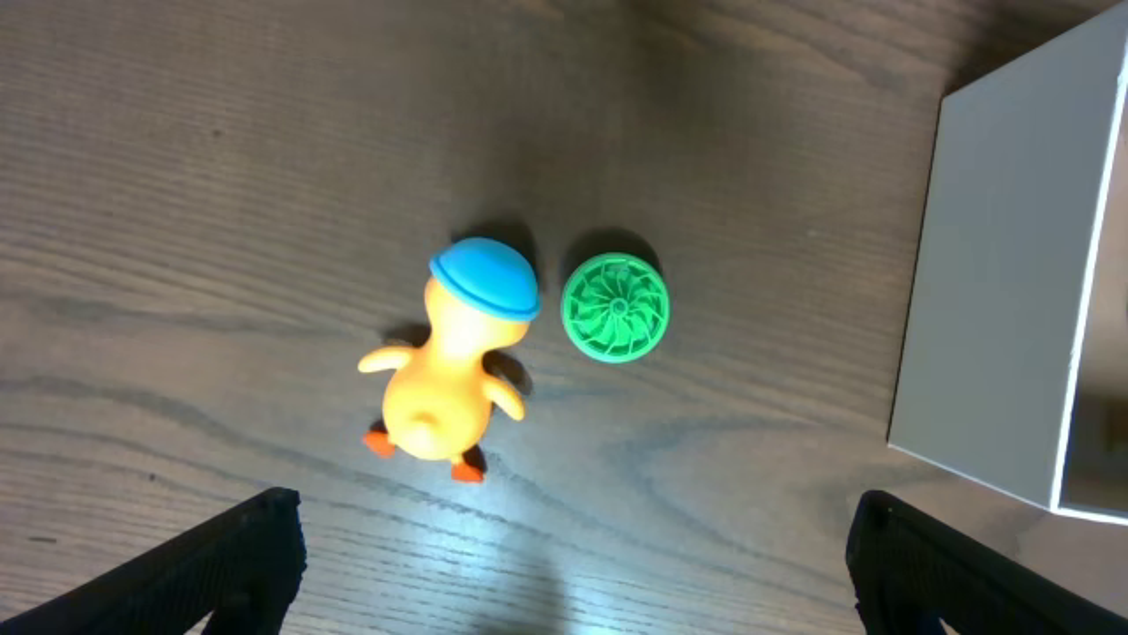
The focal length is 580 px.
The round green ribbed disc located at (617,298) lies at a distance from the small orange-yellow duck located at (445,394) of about 9 centimeters.
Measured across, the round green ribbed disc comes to 5 centimeters.
